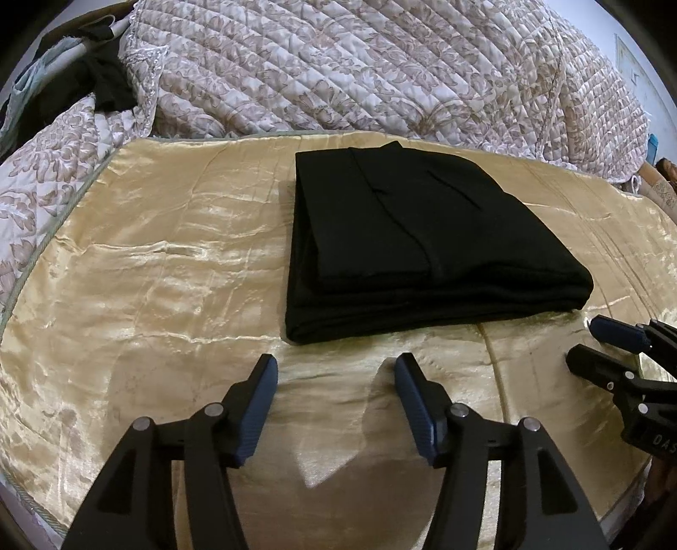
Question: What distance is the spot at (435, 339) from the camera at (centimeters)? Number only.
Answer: 12.5

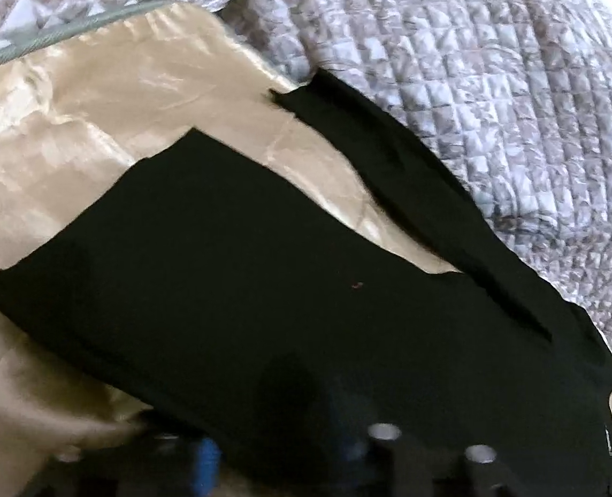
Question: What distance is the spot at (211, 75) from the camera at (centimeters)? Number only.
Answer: 24.1

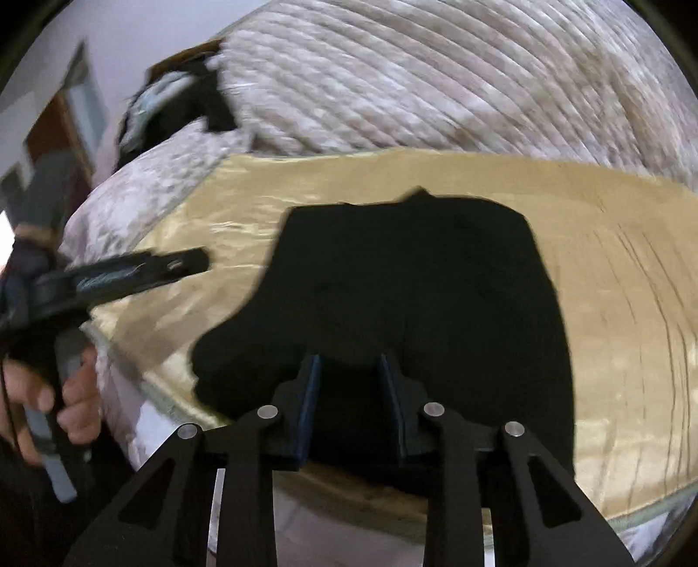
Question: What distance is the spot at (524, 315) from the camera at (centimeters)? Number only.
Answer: 12.3

